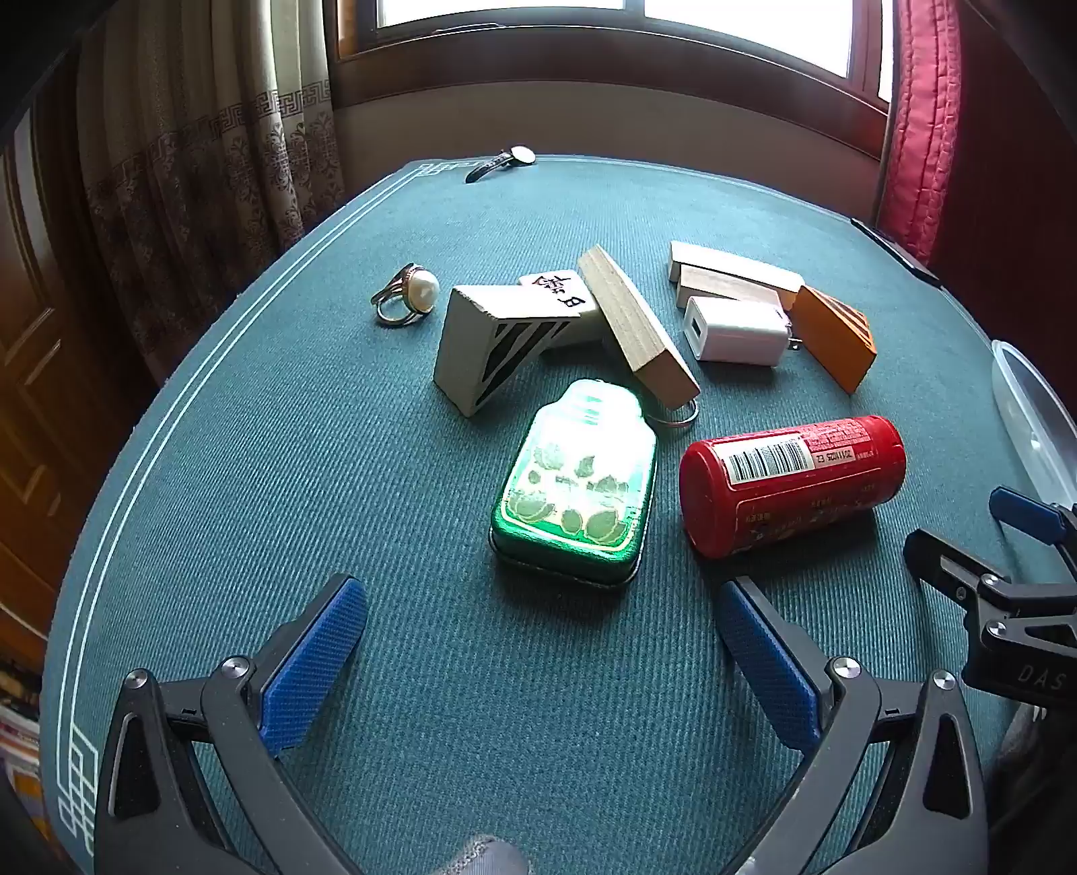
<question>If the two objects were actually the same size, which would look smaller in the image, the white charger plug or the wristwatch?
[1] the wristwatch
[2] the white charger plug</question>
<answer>[1]</answer>
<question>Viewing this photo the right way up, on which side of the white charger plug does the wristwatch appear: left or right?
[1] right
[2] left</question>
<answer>[2]</answer>
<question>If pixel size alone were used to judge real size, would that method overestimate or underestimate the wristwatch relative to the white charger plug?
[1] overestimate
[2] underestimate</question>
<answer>[2]</answer>
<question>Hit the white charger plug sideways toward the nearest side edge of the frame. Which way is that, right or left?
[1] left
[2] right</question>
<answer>[2]</answer>
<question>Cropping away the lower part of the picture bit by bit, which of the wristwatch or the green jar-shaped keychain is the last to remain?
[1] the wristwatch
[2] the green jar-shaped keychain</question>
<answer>[1]</answer>
